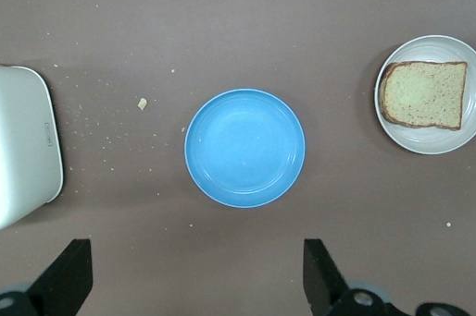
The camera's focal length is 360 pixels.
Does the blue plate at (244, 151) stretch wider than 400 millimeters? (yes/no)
no
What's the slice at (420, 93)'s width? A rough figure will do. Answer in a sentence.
I'd say 140 millimeters.
